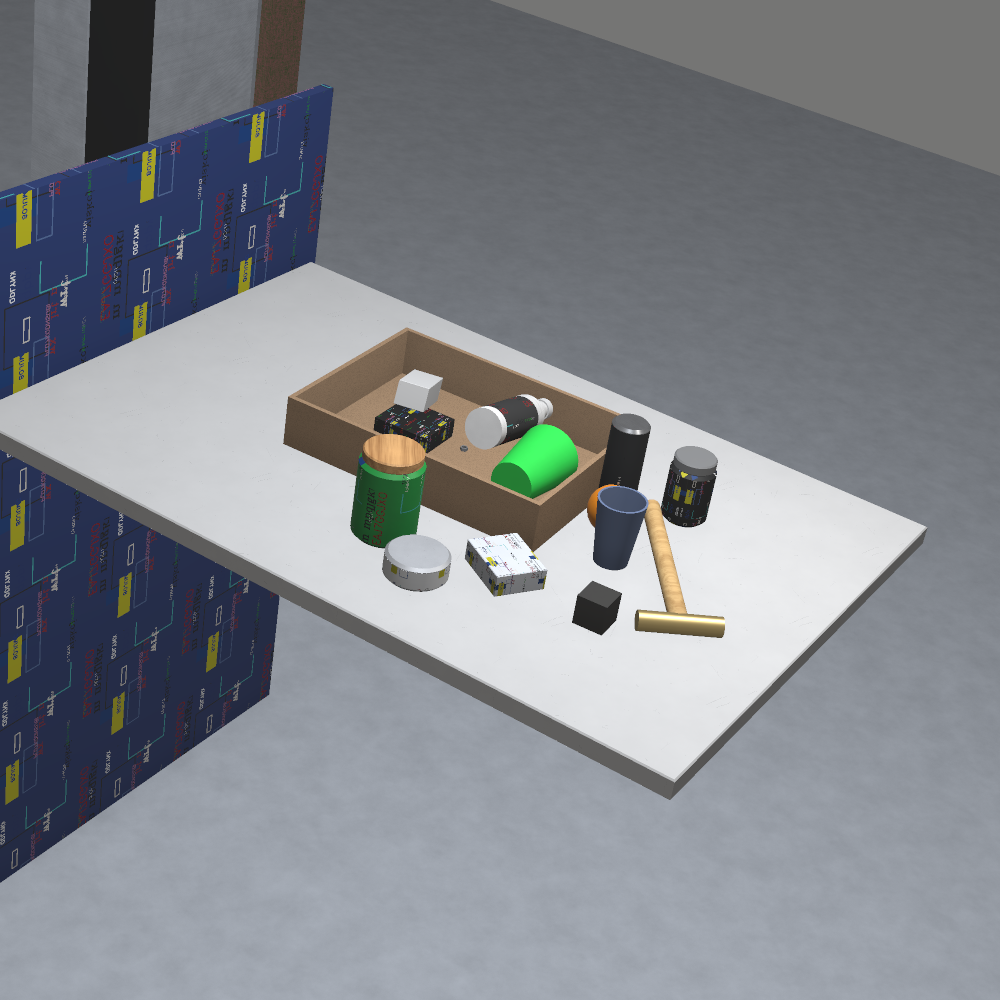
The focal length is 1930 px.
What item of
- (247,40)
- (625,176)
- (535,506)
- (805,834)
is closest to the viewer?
(535,506)

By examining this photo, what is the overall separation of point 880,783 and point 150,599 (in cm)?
145.8

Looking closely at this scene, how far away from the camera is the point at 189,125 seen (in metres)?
5.586

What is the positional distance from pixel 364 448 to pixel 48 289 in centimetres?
54.5

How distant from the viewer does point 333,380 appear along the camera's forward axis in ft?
8.923

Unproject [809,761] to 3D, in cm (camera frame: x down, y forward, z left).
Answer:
(50.5, 373.7, -59.8)

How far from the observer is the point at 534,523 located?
2508 millimetres

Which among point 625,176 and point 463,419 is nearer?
point 463,419

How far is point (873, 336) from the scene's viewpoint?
545.5 centimetres

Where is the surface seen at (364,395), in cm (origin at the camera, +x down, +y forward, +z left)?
(-15.2, 282.0, 19.8)

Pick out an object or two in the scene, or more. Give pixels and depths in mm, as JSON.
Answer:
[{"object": "cube", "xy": [596, 607], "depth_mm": 2381}, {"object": "box", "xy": [416, 425], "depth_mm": 2710}]

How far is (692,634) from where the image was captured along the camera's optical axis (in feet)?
7.919

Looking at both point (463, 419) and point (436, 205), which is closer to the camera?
point (463, 419)

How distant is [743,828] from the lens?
11.605 feet

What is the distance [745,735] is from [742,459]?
1086 millimetres

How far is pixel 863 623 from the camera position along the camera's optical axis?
418.2 cm

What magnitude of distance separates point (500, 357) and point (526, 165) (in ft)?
10.805

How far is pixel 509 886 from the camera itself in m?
3.314
